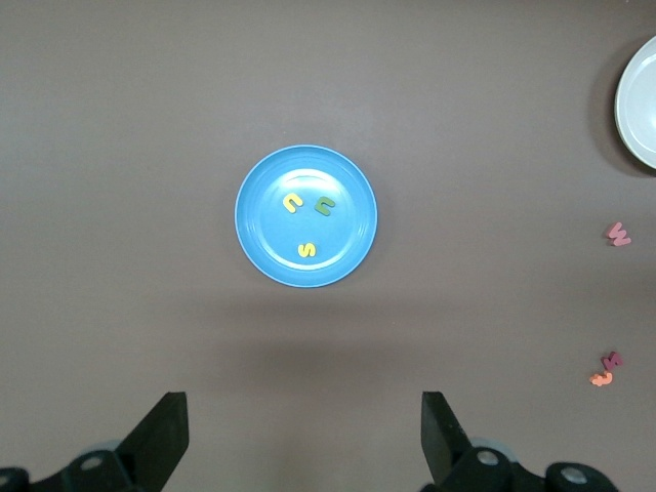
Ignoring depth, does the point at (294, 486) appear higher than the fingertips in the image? no
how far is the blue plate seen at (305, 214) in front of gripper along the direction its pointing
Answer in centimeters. roughly 41.2 cm
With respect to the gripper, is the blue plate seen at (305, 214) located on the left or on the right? left
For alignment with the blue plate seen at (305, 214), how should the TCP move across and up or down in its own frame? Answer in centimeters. left: 2.6 cm, then up: 7.8 cm
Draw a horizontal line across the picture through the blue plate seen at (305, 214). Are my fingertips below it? yes
